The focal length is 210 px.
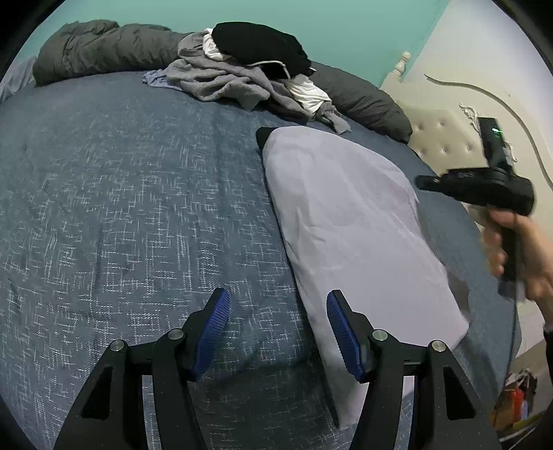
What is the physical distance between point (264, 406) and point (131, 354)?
4.45 inches

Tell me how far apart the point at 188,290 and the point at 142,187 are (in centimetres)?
12.1

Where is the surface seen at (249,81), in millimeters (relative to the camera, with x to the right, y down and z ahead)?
(-66, -376, 423)

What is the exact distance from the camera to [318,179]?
232 millimetres

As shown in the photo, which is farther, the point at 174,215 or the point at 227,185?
the point at 227,185

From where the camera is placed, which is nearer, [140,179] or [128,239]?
[128,239]

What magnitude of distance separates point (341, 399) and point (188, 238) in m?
0.188

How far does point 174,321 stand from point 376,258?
190 mm

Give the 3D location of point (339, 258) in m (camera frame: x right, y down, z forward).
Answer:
(0.058, 0.021, 0.188)

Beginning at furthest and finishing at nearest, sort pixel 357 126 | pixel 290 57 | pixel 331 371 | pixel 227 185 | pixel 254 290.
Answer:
pixel 357 126
pixel 290 57
pixel 227 185
pixel 254 290
pixel 331 371

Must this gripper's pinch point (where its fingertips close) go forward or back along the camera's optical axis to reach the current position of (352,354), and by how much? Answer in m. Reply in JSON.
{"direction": "back", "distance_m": 0.059}

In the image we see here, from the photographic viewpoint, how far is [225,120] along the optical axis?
366 mm

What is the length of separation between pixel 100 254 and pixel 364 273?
0.771 feet

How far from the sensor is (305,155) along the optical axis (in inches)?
9.82

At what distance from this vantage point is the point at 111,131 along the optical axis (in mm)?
220

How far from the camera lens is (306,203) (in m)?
0.213

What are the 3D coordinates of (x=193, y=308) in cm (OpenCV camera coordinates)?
(-6.4, 5.7, 14.9)

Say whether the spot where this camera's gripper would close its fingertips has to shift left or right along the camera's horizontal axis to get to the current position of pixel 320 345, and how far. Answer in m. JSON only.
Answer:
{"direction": "right", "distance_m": 0.035}

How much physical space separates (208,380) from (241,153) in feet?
0.951

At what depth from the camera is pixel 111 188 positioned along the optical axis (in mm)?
170

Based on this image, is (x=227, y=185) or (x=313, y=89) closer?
(x=227, y=185)

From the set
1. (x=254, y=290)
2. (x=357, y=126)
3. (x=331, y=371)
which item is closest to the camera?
(x=331, y=371)

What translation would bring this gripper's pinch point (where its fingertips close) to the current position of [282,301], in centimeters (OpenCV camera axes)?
(0.5, 2.5, 5.6)

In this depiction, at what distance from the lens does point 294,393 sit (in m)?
0.137

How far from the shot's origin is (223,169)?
0.260m

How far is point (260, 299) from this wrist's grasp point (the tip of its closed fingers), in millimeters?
55

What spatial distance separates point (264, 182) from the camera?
278 millimetres
